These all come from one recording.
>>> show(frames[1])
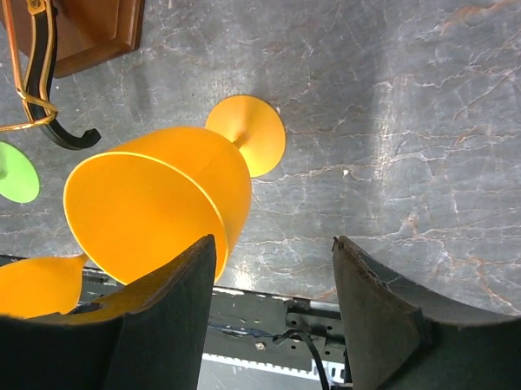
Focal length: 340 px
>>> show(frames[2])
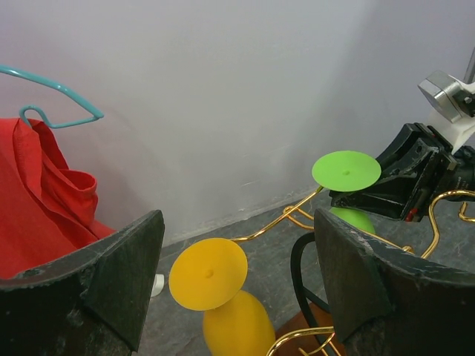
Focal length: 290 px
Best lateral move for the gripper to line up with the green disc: right.
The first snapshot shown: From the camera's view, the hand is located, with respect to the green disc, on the right.
